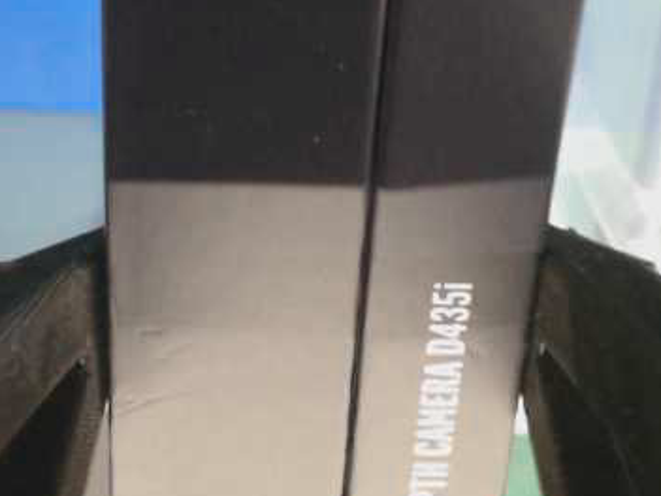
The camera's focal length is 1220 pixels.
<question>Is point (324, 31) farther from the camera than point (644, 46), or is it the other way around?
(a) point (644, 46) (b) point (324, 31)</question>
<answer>a</answer>
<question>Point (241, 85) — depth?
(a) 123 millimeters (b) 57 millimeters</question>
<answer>a</answer>
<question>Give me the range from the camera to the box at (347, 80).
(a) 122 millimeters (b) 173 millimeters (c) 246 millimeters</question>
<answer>a</answer>
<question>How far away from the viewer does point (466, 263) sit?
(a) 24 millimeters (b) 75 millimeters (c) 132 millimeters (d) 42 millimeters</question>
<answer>c</answer>
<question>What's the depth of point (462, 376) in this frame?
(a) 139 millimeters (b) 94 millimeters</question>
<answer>a</answer>
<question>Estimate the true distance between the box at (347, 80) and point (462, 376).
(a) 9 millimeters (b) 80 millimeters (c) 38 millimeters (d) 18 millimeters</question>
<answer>c</answer>
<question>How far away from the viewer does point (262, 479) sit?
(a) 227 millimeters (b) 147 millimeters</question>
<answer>b</answer>
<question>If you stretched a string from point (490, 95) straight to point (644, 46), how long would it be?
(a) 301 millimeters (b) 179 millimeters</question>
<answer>b</answer>
